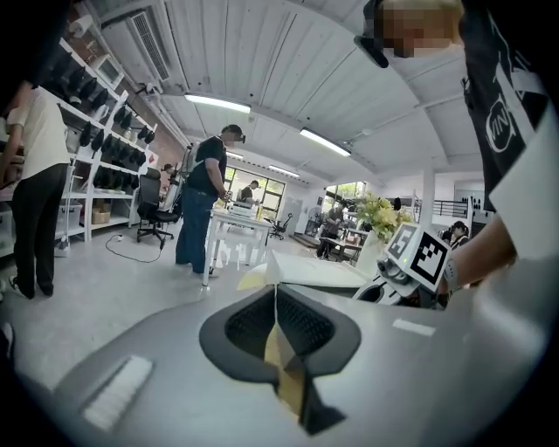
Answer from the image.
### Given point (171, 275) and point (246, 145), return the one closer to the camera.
Point (171, 275).

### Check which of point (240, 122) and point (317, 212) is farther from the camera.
Point (317, 212).

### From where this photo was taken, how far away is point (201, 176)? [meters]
About 1.16 meters.

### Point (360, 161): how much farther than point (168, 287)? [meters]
About 2.03 meters.

